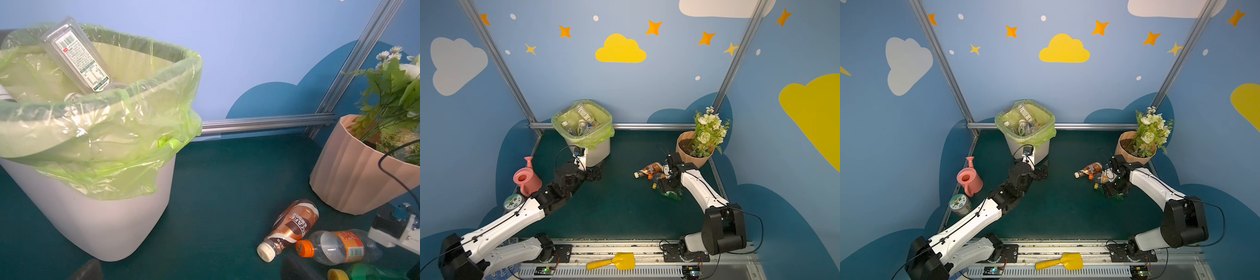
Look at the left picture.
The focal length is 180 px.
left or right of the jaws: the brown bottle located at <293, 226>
From what I can see, right.
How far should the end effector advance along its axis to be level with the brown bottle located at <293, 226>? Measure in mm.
The brown bottle located at <293, 226>: 202 millimeters.
